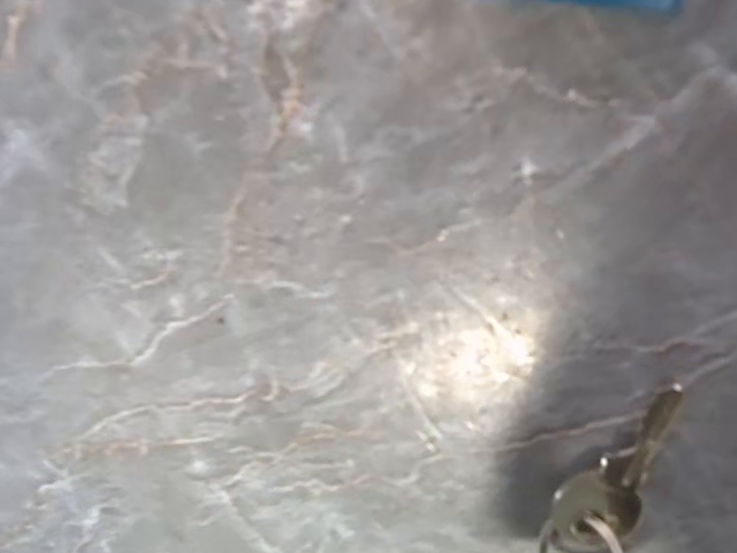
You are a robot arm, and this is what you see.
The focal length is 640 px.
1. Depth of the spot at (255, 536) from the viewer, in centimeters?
Roughly 13.6 centimeters.
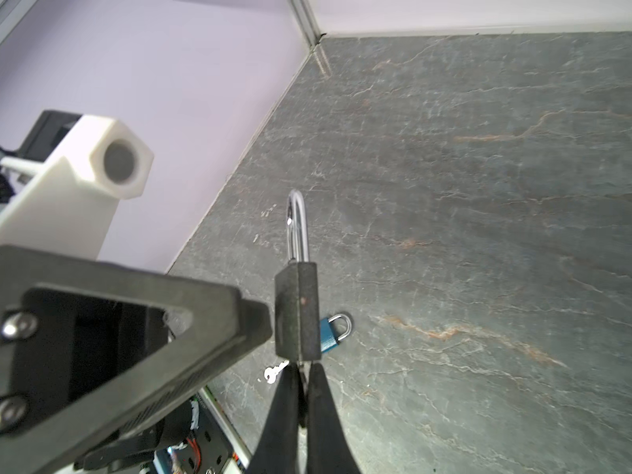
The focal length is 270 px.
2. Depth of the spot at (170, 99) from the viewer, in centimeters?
Roughly 48.9 centimeters.
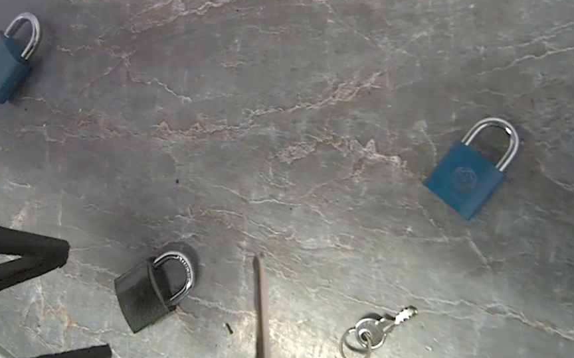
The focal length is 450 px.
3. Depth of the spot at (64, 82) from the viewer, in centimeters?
Roughly 30.1 centimeters.
